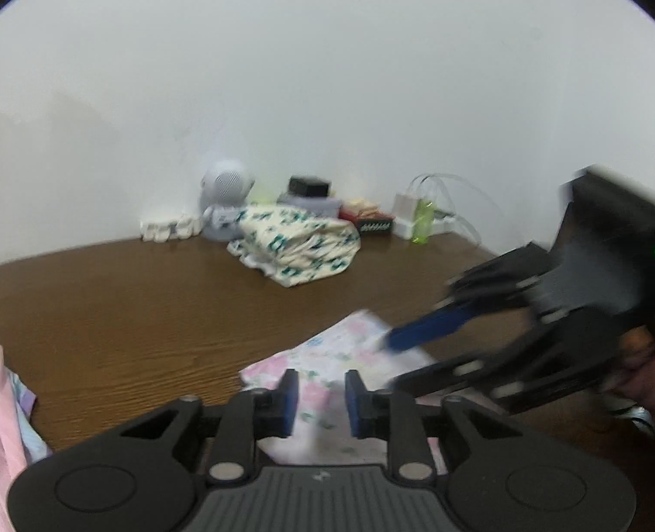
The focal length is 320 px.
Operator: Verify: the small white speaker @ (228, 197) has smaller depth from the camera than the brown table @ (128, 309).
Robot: Nope.
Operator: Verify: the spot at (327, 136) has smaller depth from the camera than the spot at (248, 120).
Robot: Nope.
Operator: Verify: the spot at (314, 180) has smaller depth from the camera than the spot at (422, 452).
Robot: Nope.
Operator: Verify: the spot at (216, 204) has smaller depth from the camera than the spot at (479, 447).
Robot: Nope.
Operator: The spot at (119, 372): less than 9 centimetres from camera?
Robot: Nope.
